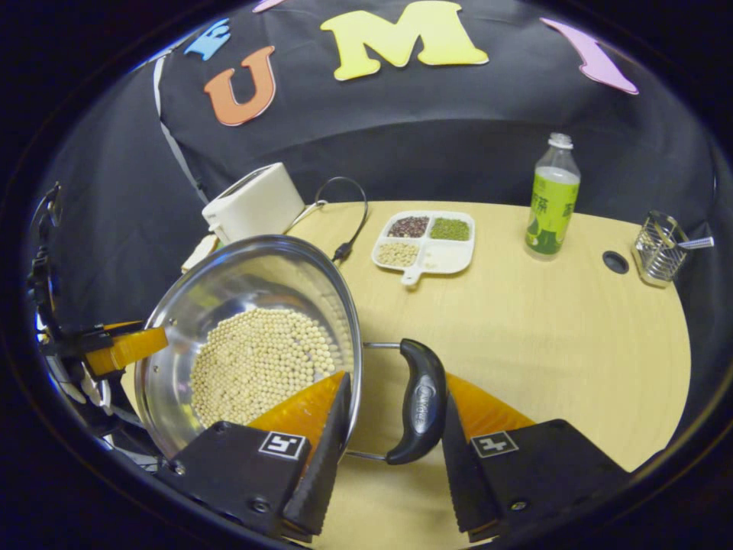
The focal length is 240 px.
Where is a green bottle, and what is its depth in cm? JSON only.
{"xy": [556, 170], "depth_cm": 21.8}
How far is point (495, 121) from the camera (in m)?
0.388
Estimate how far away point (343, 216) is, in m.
0.531
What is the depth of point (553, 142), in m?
0.200
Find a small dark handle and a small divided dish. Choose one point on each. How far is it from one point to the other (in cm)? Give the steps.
Small dark handle: pixel (424, 406), depth ~ 9.9 cm
Small divided dish: pixel (443, 257), depth ~ 36.2 cm
Gap in the image plane ~ 12.7 cm
Depth gap = 36.2 - 9.9 = 26.3 cm
Total distance = sqrt(gap in the image plane**2 + depth gap**2) = sqrt(12.7**2 + 26.3**2) = 29.2 cm
